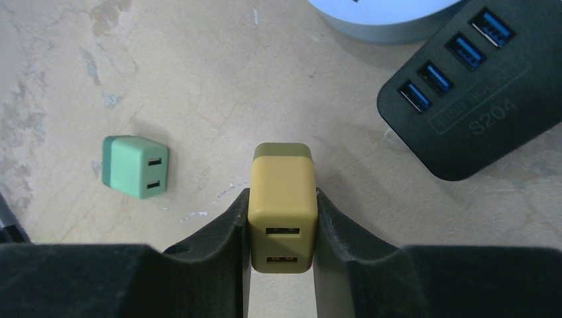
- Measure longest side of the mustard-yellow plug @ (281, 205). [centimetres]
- Estimated 6.0 centimetres.
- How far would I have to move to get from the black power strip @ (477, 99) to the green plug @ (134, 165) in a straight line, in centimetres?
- That's roughly 20.8 centimetres.
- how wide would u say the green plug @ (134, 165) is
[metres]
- Something like 0.051 metres.
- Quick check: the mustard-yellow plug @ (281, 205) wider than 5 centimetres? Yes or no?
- no
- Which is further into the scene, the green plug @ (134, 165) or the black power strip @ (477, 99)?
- That's the green plug.
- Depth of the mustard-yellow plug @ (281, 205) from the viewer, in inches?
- Somewhere near 4.4 inches.
